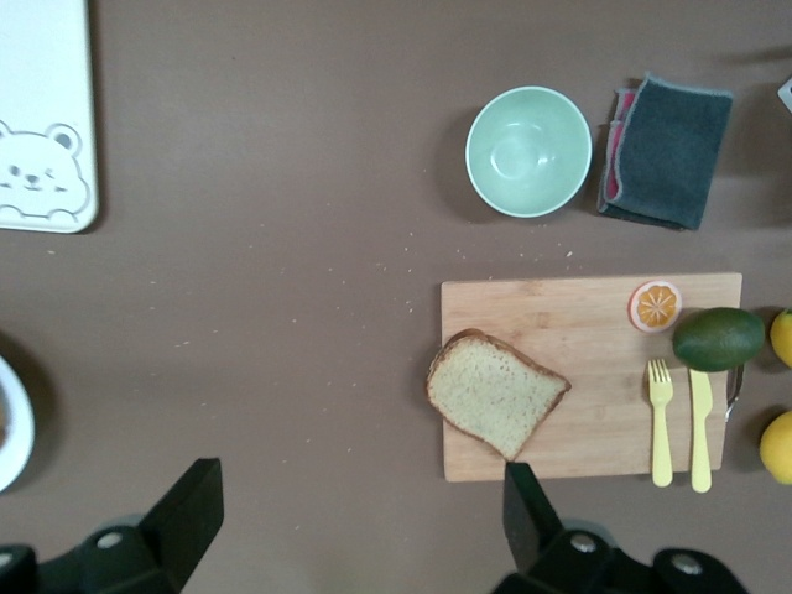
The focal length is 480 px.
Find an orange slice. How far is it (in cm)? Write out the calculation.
Pixel: (656, 302)
Endpoints: (629, 306), (681, 306)
Size in the image = 681 - 629 = 52 px
Actual size ~ 5.8 cm
Distance from the camera = focal length * actual size / size in the image = 480 * 5.8 / 52 = 53.5 cm
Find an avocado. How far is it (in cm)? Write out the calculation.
Pixel: (715, 339)
Endpoints: (718, 307), (718, 370)
Size in the image = 370 - 307 = 63 px
Actual size ~ 6.4 cm
Distance from the camera = focal length * actual size / size in the image = 480 * 6.4 / 63 = 48.8 cm
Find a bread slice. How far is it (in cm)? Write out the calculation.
Pixel: (490, 390)
Endpoints: (437, 356), (539, 421)
Size in the image = sqrt((539 - 437)**2 + (421 - 356)**2) = 121 px
Actual size ~ 13.9 cm
Distance from the camera = focal length * actual size / size in the image = 480 * 13.9 / 121 = 55.1 cm
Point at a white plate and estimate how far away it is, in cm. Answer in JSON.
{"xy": [20, 430], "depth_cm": 53.5}
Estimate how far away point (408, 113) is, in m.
0.495
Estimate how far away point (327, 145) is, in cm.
50.1
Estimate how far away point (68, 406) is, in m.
0.558
